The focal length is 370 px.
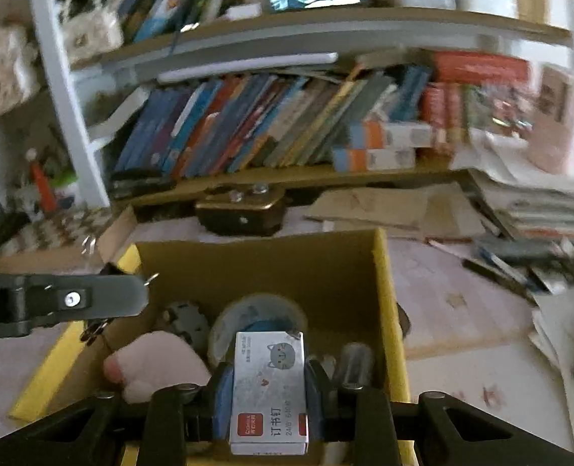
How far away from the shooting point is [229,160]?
71.7 centimetres

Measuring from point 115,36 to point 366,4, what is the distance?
0.42m

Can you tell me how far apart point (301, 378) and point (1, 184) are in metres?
1.07

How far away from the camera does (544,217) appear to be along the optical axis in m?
0.45

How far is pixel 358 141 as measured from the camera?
645mm

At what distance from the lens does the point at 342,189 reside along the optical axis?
66.4 cm

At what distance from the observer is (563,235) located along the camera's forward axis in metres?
0.44

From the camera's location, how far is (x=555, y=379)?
10.64 inches

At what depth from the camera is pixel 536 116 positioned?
474 mm

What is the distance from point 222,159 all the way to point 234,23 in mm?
270

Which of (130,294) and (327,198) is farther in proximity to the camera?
(327,198)

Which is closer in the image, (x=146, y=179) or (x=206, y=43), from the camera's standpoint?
(x=206, y=43)

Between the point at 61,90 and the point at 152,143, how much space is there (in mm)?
216

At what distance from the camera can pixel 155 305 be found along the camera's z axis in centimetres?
38.0

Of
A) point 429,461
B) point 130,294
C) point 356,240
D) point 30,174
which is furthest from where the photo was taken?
point 30,174

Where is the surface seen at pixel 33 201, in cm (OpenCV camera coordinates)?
(-65.1, -10.3, 81.3)

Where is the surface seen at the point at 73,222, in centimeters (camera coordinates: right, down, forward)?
(-39.6, -3.0, 62.3)

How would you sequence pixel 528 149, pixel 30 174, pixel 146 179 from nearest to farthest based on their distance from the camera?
pixel 528 149, pixel 146 179, pixel 30 174

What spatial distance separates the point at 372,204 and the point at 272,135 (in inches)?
9.19

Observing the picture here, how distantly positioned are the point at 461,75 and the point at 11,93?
85.6 centimetres

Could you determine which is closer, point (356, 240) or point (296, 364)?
point (296, 364)

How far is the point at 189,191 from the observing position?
0.68m

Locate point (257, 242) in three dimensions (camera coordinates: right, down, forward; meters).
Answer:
(-0.026, 0.008, 0.332)
